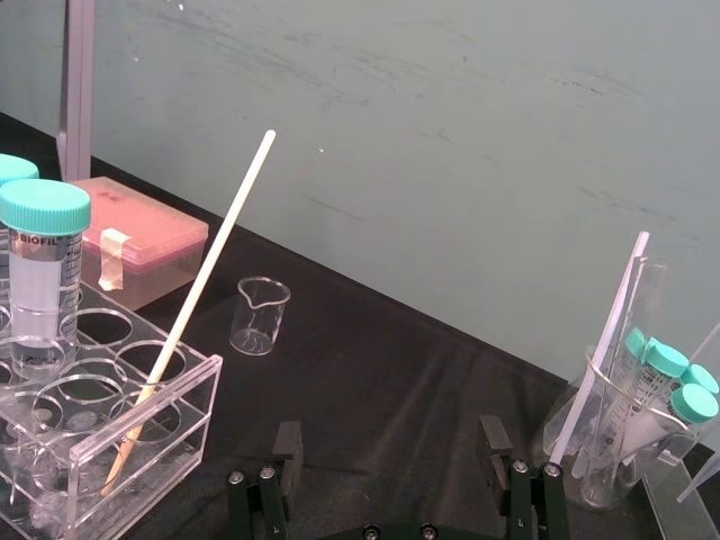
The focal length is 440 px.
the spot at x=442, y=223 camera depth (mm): 730
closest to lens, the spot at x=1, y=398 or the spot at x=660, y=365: spot at x=1, y=398
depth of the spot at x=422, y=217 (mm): 738
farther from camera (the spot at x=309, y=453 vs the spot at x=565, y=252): spot at x=565, y=252
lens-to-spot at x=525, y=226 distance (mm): 690
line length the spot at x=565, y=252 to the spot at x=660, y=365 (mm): 417
